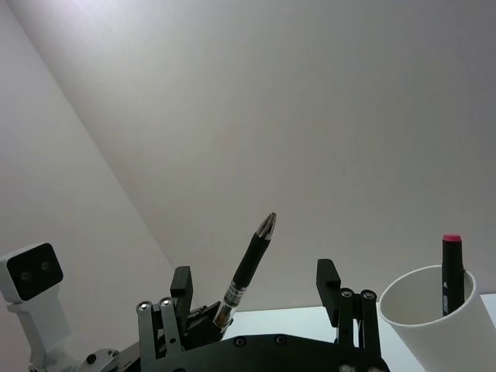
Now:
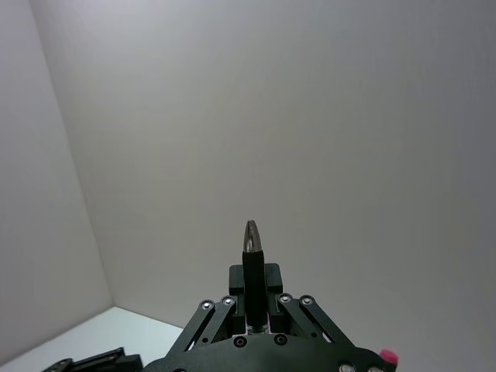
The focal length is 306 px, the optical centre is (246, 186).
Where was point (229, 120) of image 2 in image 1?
[244, 105]
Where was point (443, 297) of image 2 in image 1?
[488, 180]
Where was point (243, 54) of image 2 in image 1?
[237, 44]
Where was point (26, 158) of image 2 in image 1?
[91, 206]
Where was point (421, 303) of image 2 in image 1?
[471, 194]
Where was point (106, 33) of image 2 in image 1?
[121, 77]
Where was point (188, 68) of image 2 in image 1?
[196, 76]
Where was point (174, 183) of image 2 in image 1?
[217, 180]
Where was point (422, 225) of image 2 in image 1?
[443, 122]
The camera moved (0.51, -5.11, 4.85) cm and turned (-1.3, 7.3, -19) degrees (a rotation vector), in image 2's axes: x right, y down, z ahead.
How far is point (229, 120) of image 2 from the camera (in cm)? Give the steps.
Same point in image 1: (244, 105)
Lens distortion: small
With the camera's turn undone = (244, 105) rotated by (1.3, -7.3, 19) degrees = (233, 95)
Parallax in y = 95 − 120 = -25 px
Pixels from centre = 95 − 186 = -91 px
Depth = (focal length × move down − pixels from centre × move ahead) / parallax = (306 × (-5.11) − (-91) × 4.85) / (-25) = (-1563.66 − (-441.35)) / (-25) = -1122.31 / (-25) = 44.9 cm
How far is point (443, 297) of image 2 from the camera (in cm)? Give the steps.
Same point in image 1: (488, 180)
Lens distortion: small
With the camera's turn undone = (488, 180) rotated by (1.3, -7.3, 19) degrees = (421, 240)
Parallax in y = 240 − 297 = -57 px
Pixels from centre = 240 − 186 = 54 px
Depth = (focal length × move down − pixels from centre × move ahead) / parallax = (306 × (-5.11) − 54 × 4.85) / (-57) = (-1563.66 − 261.9) / (-57) = -1825.56 / (-57) = 32.0 cm
